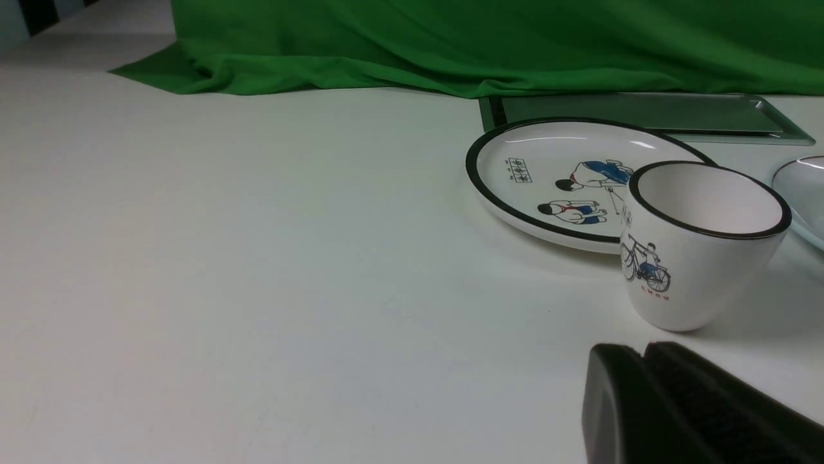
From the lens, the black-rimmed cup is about 269 millimetres away.
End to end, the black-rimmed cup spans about 94 millimetres.
